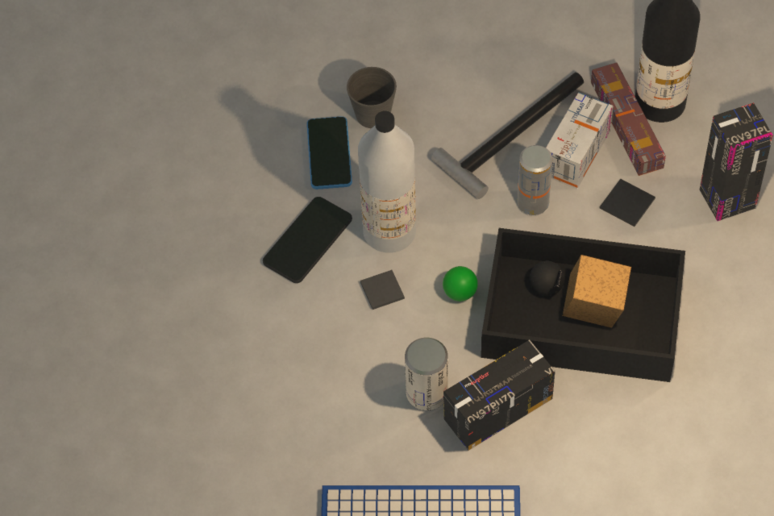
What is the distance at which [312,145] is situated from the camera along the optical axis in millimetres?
3407

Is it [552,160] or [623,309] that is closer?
[623,309]

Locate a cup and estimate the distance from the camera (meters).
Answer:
(371, 93), 3.447 meters

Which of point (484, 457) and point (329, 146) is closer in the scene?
point (484, 457)

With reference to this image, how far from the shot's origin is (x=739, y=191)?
10.689 ft

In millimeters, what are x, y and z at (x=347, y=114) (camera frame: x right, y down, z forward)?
(-67, -246, 3450)

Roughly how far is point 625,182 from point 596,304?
0.318m

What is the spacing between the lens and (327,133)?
342.0cm

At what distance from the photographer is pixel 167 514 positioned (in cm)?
305.4

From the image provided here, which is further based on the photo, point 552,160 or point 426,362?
point 552,160

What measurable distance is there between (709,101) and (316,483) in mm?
977

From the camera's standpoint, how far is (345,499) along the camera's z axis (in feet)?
9.979

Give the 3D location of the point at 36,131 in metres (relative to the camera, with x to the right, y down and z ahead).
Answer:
(-0.602, -0.217, 3.447)

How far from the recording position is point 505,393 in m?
3.047

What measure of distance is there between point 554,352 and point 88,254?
0.790 m

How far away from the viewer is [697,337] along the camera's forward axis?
10.487ft

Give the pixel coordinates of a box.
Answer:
(597, 291)

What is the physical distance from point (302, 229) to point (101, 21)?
58.6 centimetres

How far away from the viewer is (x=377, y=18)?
356.2cm
